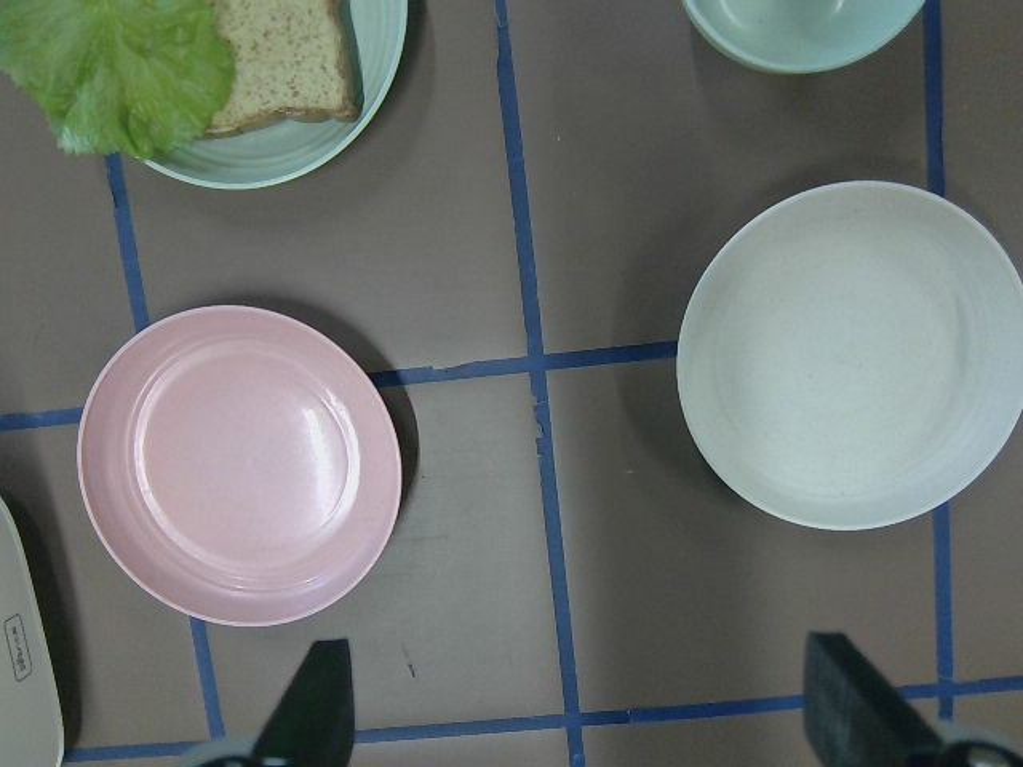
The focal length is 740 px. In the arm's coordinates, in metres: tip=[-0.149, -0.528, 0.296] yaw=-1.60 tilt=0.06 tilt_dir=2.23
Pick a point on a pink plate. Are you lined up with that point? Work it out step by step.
Pink plate: at (240, 459)
Where the gripper would land: (559, 406)
Gap right in the image ≈ -0.205 m
Gap up in the image ≈ -0.034 m
Image right, in the arm's axes = (cos(yaw), sin(yaw)) = (cos(-1.60), sin(-1.60)) = (-0.029, -1.000)
Image up, in the arm's axes = (-sin(yaw), cos(yaw)) = (1.000, -0.029)
Move = gap right * image right + gap up * image up = -0.205 * (-0.029, -1.000) + (-0.034) * (1.000, -0.029) = (-0.028, 0.206) m
New position = tip + move = (-0.149, -0.528) + (-0.028, 0.206) = (-0.177, -0.322) m
Distance to move = sqrt((-0.028)^2 + 0.206^2) = 0.208 m
Lined up (within 0.02 m)? 0.208 >= 0.02, so no
